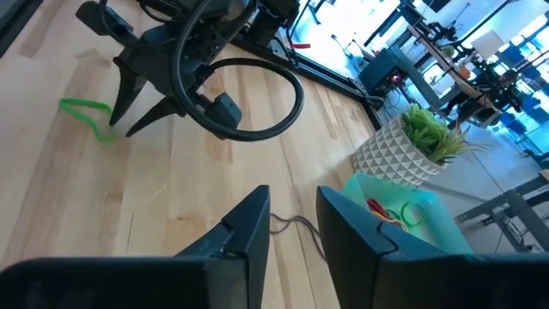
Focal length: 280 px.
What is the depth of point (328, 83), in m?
0.747
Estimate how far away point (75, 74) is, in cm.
33.8
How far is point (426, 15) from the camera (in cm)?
370.7
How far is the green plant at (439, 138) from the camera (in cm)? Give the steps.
Actual size ≈ 6.4 cm
Opposite edges: (429, 160), (445, 127)
Size in pixels = √((445 - 429)² + (160 - 127)²) = 37 px
Distance from the camera = focal length · actual size / size in pixels = 280 · 6.4 / 37 = 48.4 cm
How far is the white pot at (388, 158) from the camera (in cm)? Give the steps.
Actual size ≈ 11.6 cm
Opposite edges: (371, 137), (415, 184)
Size in pixels = √((415 - 371)² + (184 - 137)²) = 64 px
Distance from the camera = focal length · actual size / size in pixels = 280 · 11.6 / 64 = 50.8 cm
